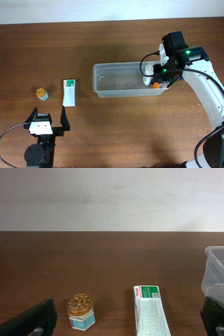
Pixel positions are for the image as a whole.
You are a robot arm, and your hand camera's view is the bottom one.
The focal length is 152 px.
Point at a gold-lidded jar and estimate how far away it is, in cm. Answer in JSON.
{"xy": [81, 312], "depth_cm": 23.5}
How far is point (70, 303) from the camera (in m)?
0.247
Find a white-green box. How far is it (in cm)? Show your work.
Location: (150, 312)
Endpoints: (135, 311), (163, 310)
Apparent size = sqrt((163 - 135)**2 + (311 - 310)**2) = 28 px
True size ~ 4.8 cm
Distance = focal length * true size / apparent size = 152 * 4.8 / 28 = 26.1 cm
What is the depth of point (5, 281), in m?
0.362
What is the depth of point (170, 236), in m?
0.582
